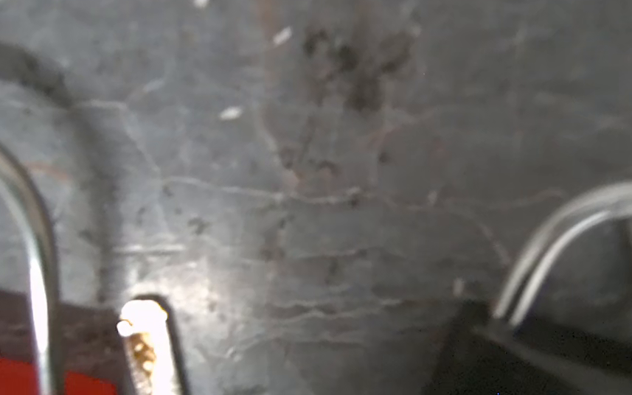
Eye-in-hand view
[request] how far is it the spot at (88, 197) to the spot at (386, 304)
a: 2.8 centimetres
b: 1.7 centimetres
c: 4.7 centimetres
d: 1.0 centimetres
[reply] c: 4.7 centimetres
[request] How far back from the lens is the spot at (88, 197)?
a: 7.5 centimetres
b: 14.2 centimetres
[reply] a: 7.5 centimetres
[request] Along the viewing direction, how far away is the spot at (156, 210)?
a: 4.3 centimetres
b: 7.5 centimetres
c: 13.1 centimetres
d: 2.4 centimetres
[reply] b: 7.5 centimetres
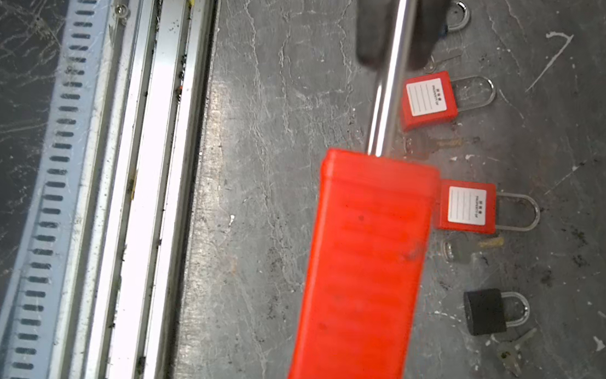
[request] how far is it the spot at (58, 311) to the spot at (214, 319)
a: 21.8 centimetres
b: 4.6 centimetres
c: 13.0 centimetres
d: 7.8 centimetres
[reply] c: 13.0 centimetres
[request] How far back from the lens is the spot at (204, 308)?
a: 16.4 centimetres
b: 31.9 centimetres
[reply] b: 31.9 centimetres
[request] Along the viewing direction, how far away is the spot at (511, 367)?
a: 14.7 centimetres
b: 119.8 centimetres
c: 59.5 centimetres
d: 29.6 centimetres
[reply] d: 29.6 centimetres
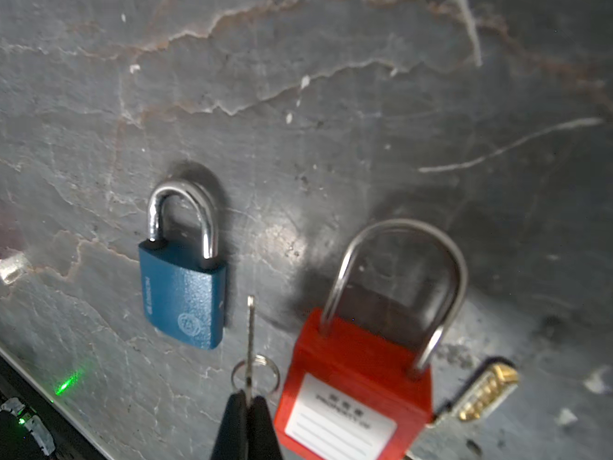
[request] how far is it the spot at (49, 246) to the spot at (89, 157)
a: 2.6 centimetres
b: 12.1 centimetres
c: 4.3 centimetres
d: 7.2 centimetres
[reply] d: 7.2 centimetres
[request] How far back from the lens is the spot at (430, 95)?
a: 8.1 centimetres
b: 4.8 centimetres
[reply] a: 8.1 centimetres
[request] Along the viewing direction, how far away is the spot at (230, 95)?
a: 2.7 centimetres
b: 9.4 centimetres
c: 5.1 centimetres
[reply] b: 9.4 centimetres
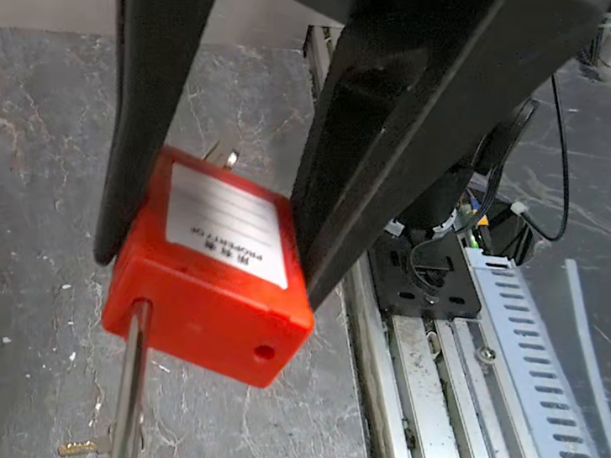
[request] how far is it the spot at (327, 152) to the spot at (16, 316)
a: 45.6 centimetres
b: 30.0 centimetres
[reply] b: 30.0 centimetres
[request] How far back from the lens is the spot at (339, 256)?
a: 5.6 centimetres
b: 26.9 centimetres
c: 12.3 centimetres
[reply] c: 12.3 centimetres
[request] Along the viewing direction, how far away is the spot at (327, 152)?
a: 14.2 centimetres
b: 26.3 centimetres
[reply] a: 14.2 centimetres
